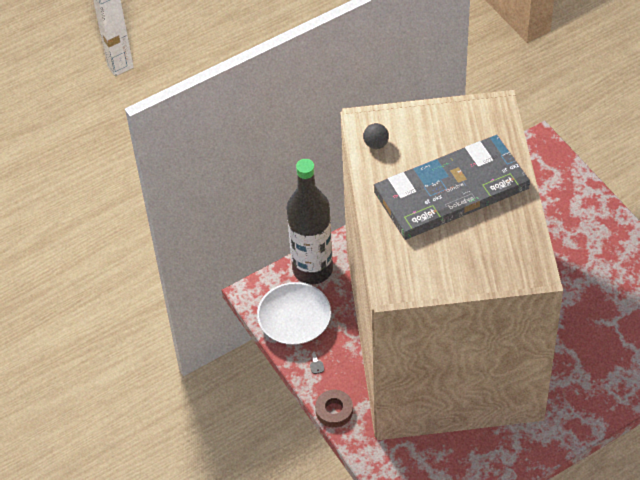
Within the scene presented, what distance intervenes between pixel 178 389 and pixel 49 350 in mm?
323

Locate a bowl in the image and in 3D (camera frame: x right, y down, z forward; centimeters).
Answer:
(294, 313), at (-4.6, 13.3, 293.1)

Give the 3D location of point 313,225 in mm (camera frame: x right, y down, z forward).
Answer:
(-11, -25, 2827)

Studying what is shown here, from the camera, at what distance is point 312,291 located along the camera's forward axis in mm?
2932

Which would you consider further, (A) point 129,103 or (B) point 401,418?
(A) point 129,103

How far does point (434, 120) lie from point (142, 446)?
1239mm

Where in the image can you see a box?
(451, 186)

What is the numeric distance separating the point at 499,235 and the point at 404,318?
20.5cm

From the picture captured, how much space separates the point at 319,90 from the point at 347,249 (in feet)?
1.246

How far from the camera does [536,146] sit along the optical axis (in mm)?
3144

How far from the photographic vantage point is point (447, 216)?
2.536m

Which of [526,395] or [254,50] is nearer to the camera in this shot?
[526,395]

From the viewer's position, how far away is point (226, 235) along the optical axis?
3.363 m

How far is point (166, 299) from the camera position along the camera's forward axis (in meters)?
3.420

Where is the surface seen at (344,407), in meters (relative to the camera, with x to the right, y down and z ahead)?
(0.042, 0.289, 2.793)

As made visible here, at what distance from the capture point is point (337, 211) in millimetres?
3531

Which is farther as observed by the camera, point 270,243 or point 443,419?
point 270,243

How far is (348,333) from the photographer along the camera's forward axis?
290.6 cm

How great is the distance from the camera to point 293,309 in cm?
293.6
